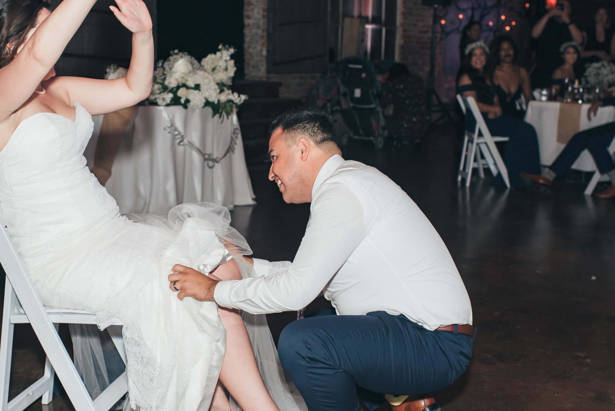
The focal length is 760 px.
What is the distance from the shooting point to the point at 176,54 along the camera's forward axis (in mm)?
5483

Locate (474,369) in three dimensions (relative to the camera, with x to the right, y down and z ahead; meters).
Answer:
(0.64, 0.63, 2.95)

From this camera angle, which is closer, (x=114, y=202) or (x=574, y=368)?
(x=114, y=202)

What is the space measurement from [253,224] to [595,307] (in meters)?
2.30

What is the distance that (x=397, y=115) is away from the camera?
9.17 meters

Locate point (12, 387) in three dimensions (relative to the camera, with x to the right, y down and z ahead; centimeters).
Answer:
(-106, 65, 270)

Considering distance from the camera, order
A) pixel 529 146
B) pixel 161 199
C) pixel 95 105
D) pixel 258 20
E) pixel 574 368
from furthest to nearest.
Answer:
pixel 258 20, pixel 529 146, pixel 161 199, pixel 574 368, pixel 95 105

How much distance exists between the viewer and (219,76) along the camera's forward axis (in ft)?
17.9

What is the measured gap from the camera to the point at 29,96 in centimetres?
196

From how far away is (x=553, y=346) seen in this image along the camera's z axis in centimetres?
321

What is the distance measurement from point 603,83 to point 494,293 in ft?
13.5

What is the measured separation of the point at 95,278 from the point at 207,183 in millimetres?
3502

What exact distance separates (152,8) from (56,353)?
5755mm

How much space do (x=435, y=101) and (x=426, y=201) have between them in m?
6.90

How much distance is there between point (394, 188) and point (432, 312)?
0.35m

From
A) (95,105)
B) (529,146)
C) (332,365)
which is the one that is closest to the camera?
(332,365)

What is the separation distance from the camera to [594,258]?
461 centimetres

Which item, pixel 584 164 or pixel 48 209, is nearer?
pixel 48 209

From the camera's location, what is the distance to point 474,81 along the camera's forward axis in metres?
7.05

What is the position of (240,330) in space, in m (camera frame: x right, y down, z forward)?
(-0.19, 0.36, 2.20)

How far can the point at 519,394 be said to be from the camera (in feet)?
9.01

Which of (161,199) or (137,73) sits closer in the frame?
(137,73)

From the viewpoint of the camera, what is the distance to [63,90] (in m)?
2.34
